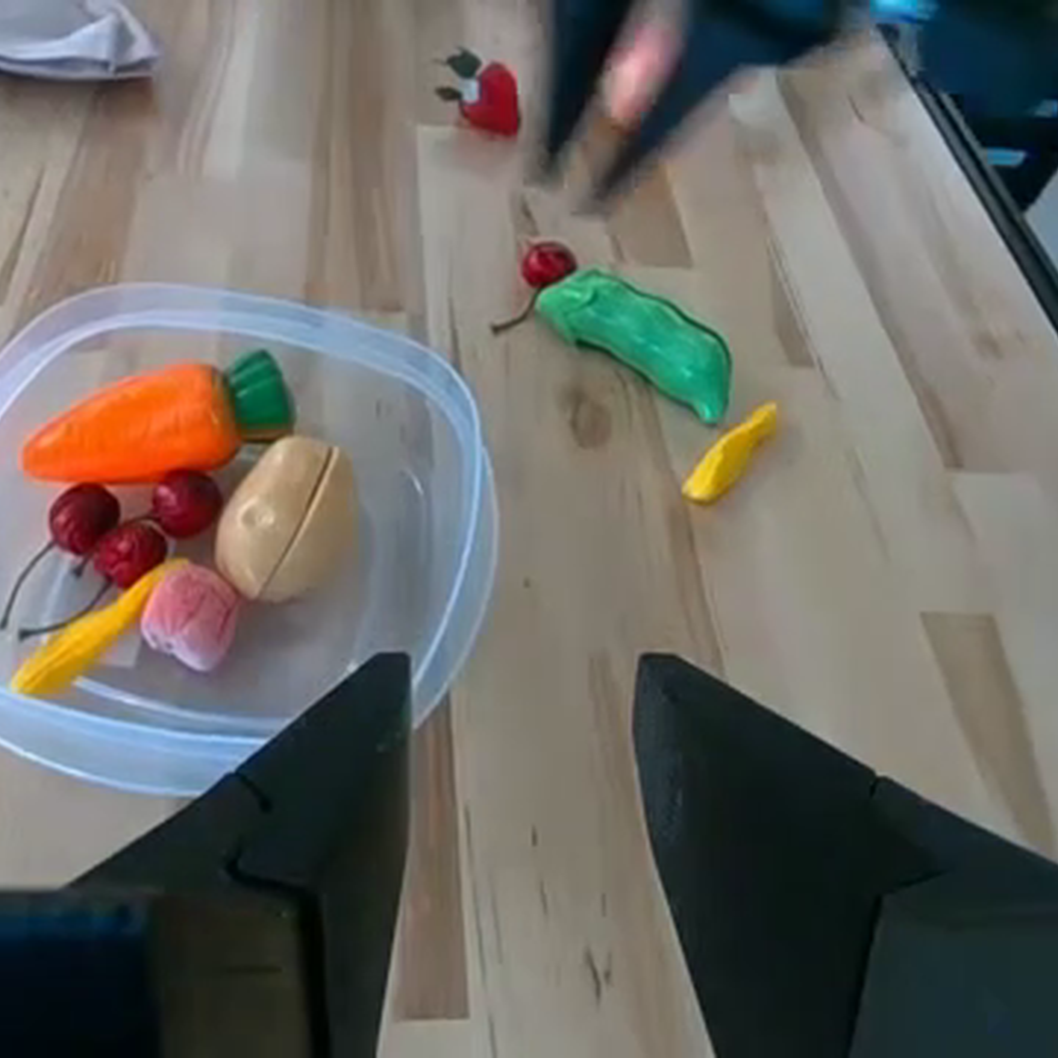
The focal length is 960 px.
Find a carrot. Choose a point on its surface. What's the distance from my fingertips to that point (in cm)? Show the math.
Where the fingertips would meet: at (542, 705), depth ≈ 11.0 cm
Carrot: at (168, 421), depth ≈ 31.9 cm
Forward = object depth - fingertip depth = 31.9 - 11.0 = 20.9 cm
Right of the fingertips ≈ -10.6 cm
Down from the fingertips ≈ -5.8 cm
Total distance = sqrt(forward^2 + right^2 + down^2) = sqrt(20.9^2 + (-10.6)^2 + (-5.8)^2) = 24.1 cm
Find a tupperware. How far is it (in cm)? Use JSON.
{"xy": [157, 724], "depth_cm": 29.6}
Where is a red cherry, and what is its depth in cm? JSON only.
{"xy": [189, 501], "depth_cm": 31.7}
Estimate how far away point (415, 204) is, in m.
0.47
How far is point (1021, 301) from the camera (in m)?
0.49
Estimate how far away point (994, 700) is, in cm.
34.7
